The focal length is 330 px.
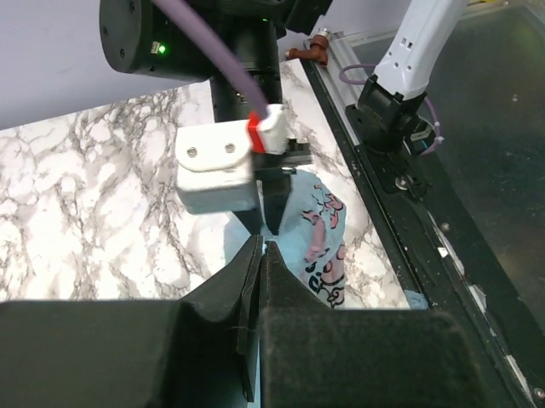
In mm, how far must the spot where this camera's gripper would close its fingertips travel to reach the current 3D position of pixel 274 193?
86

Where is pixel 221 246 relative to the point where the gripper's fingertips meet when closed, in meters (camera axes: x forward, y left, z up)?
(0.386, 0.079, -0.044)

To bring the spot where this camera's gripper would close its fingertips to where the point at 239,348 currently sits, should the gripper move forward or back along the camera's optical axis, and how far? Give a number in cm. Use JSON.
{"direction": "back", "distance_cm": 10.3}

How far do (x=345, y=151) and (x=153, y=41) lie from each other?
463 mm

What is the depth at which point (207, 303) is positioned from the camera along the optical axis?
78mm

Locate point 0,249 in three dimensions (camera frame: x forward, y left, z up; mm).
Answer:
(556, 462, -70)

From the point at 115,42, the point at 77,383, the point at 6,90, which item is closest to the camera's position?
the point at 77,383

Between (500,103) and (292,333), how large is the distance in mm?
768

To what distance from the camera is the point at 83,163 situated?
62.7cm

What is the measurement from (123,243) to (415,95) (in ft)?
1.640

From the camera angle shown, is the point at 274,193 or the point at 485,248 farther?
the point at 485,248

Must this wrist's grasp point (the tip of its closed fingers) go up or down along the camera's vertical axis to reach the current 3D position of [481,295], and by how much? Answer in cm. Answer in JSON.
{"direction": "down", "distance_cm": 10.7}

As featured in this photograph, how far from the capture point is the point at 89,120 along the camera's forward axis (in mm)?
676

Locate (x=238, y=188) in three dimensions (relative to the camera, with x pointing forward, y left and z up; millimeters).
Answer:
(171, 19, 10)

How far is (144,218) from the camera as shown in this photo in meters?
0.566

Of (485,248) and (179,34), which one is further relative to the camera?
(485,248)

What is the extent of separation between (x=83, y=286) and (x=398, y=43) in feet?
1.894

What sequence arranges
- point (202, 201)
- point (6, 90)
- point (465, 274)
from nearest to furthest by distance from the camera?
point (202, 201) → point (465, 274) → point (6, 90)

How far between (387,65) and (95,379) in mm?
505

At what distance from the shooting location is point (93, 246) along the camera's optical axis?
21.57 inches

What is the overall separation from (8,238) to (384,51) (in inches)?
31.80

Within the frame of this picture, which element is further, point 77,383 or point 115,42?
point 115,42

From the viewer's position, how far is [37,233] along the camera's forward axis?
1.856 feet

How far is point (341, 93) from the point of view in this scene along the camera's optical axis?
66.9 cm

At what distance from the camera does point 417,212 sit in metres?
0.541

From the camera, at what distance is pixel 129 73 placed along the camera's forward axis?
0.201 metres

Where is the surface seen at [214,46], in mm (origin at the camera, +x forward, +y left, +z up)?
(137, 25, 67)
